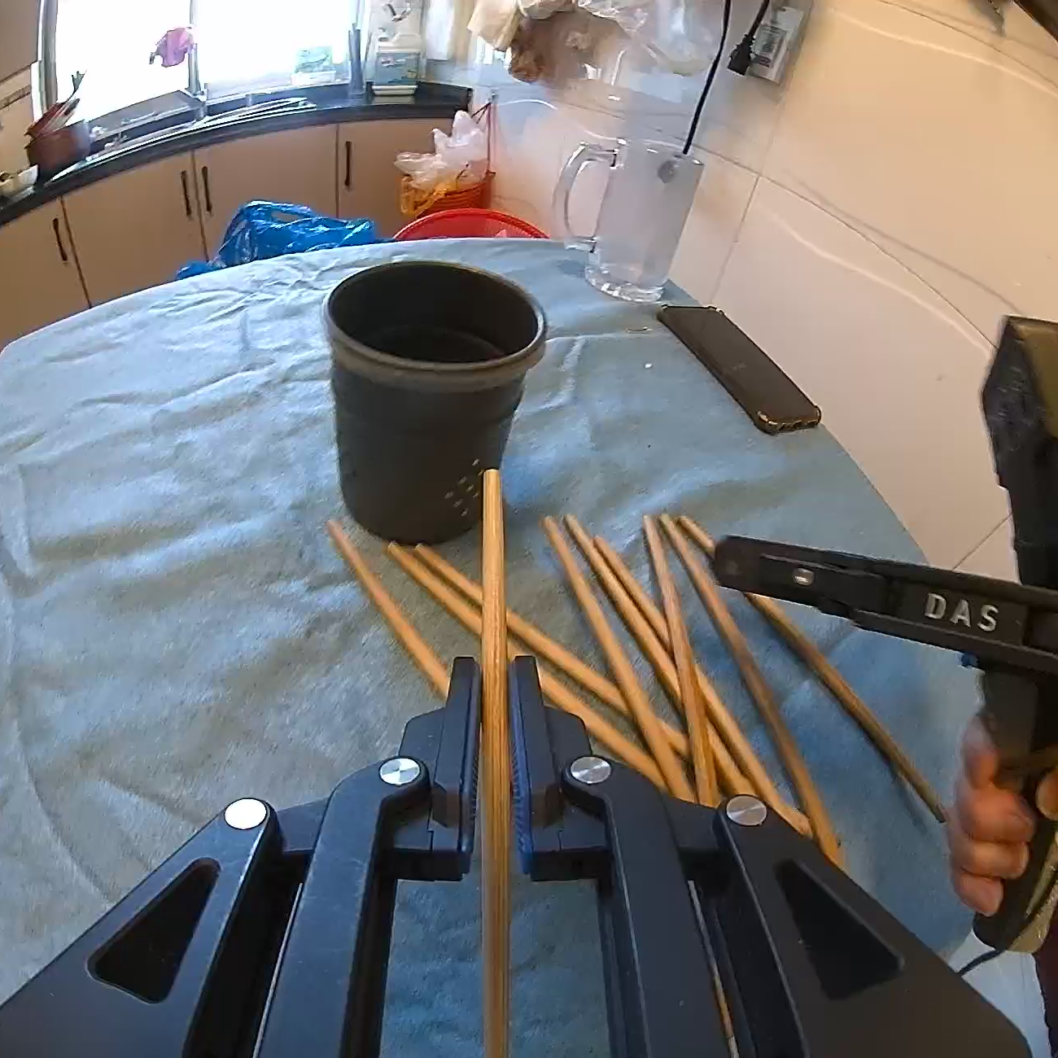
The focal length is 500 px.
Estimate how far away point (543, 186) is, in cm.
80.4
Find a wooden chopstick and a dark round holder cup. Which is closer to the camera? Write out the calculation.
Wooden chopstick: at (682, 548), depth ≈ 24.5 cm
Dark round holder cup: at (438, 347), depth ≈ 20.9 cm
Comparison: 20.9 < 24.5
Closer to the camera: dark round holder cup
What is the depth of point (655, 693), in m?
0.198
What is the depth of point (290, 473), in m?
0.239
